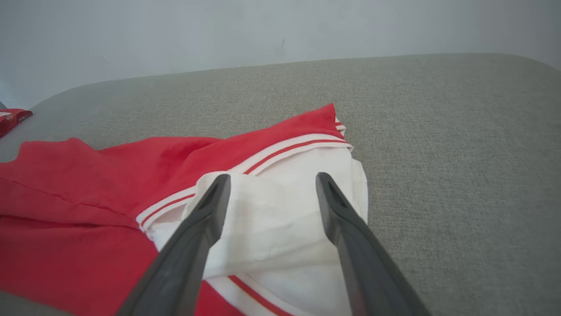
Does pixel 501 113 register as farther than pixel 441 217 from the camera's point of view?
Yes

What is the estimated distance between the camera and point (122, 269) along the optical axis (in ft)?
0.459

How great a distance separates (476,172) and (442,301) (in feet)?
0.335

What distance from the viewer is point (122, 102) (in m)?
0.336

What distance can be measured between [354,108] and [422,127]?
0.066 meters

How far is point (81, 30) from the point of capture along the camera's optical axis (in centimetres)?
58.3

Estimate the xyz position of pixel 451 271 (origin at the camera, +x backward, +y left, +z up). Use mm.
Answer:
(-122, -101, -66)

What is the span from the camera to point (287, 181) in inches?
5.67

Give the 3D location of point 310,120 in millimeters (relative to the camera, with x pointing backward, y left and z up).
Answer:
(-183, -26, 31)

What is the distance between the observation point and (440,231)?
0.136 m

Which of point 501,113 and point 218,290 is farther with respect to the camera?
point 501,113

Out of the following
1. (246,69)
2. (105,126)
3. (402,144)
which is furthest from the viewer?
(246,69)

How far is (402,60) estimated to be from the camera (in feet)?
1.072

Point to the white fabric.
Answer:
(271, 220)

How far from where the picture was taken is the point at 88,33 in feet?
1.927

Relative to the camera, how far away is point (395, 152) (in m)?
0.181

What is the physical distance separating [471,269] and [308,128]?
13.6 centimetres

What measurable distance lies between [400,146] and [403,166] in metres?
0.022
